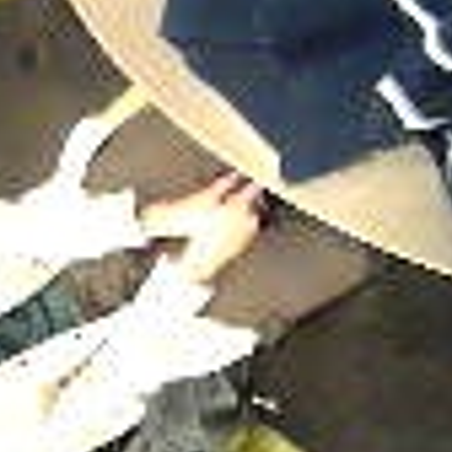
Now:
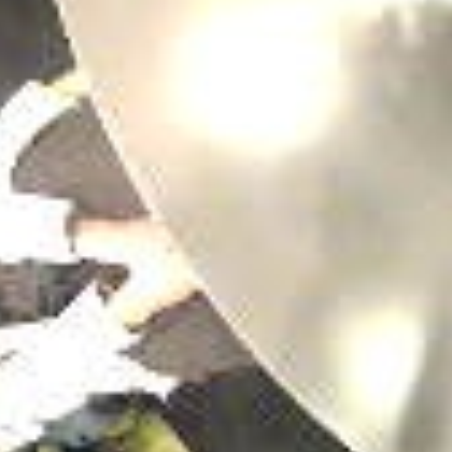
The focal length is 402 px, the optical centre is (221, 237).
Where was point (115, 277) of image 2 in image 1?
[181, 245]
